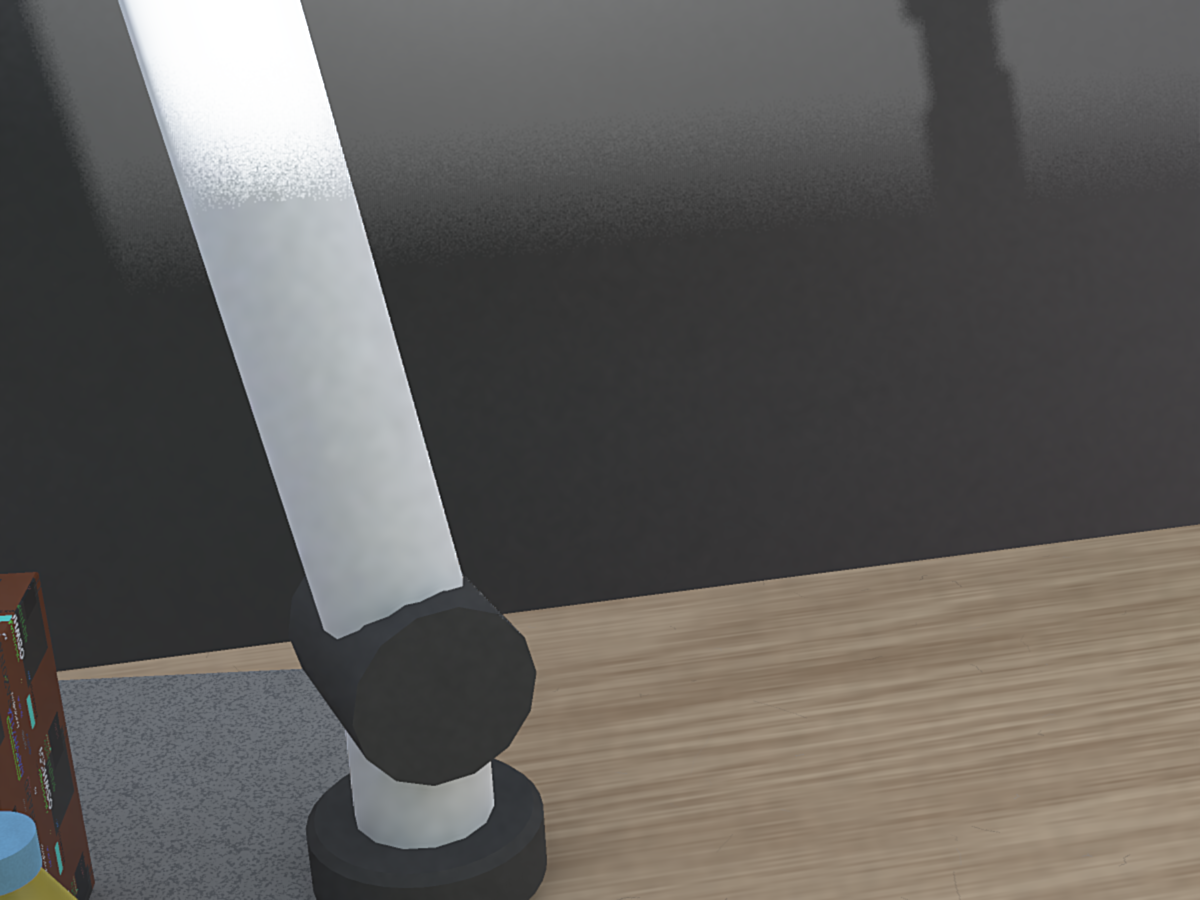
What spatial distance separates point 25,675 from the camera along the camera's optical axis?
0.730 metres

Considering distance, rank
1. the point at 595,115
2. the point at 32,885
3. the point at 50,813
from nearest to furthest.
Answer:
the point at 32,885 < the point at 50,813 < the point at 595,115

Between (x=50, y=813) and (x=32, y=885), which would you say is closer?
(x=32, y=885)

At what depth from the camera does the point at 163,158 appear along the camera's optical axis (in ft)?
4.096

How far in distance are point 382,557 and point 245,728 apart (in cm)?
25.9

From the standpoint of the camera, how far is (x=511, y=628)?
73.4 centimetres

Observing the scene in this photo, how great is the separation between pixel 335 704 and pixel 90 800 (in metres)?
0.206

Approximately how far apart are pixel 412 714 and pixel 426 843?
7.3 centimetres

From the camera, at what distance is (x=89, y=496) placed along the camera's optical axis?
4.357 feet

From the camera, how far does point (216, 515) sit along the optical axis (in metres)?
1.352

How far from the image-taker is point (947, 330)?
140.7cm

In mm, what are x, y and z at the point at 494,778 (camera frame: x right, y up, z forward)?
(-47, -145, 816)

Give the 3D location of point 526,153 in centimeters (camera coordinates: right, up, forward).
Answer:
(-5.2, 20.8, 129.4)

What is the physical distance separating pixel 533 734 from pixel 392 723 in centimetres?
20.0

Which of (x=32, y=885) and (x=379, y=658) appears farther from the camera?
(x=379, y=658)

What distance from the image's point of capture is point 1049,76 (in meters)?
1.346

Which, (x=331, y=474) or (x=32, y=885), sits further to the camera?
(x=331, y=474)

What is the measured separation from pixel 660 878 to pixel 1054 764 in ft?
0.668

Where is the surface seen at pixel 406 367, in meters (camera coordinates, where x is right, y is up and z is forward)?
(-0.140, 0.060, 1.337)

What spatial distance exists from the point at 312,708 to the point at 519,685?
0.236 meters

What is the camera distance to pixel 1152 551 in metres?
1.070

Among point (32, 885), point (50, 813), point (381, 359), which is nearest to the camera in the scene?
point (32, 885)

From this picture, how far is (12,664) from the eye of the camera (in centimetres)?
71.4
